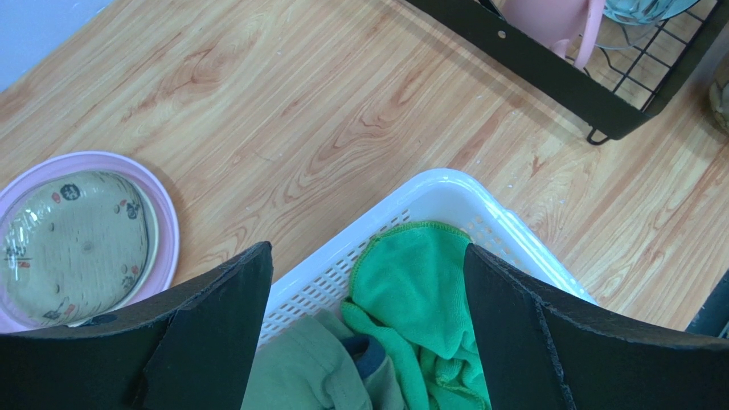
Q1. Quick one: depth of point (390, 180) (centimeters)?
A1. The depth is 38.4 cm.

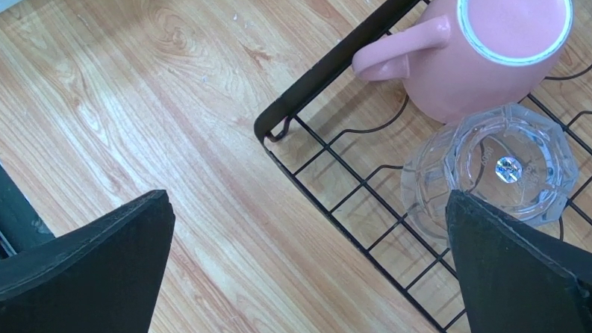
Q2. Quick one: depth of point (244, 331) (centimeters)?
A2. The depth is 34.6 cm.

